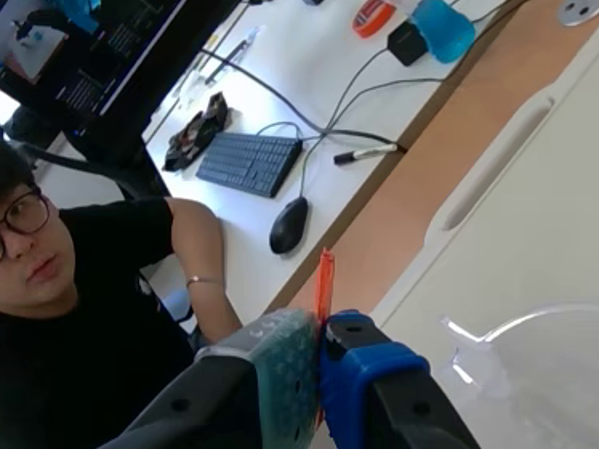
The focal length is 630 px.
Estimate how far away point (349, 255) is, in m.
0.88
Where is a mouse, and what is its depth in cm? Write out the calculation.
Location: (292, 222)
Opposite edges: (276, 254), (304, 198)
Size in pixels = √((304 − 276)² + (254 − 198)²) = 63 px
Real size ≈ 10.1 cm
Depth = focal length × real size / size in pixels = 630 × 10.1 / 63 = 101.0 cm
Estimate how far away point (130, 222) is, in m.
1.08
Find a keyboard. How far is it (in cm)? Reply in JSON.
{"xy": [249, 162], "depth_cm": 121.7}
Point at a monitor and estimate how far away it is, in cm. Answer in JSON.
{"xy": [85, 26], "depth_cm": 113.8}
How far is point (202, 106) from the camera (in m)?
1.65
